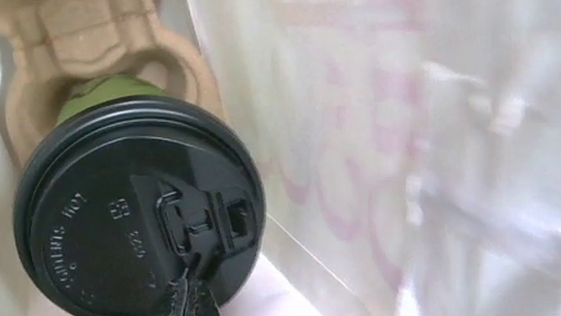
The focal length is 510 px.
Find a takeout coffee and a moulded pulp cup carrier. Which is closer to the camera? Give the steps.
Takeout coffee: pixel (135, 223), depth ≈ 16.6 cm
Moulded pulp cup carrier: pixel (89, 11), depth ≈ 23.5 cm
Compare the depths: 16.6 < 23.5
Closer to the camera: takeout coffee
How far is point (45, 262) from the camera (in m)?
0.163
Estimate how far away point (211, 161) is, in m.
0.162
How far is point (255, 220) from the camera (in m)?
0.174
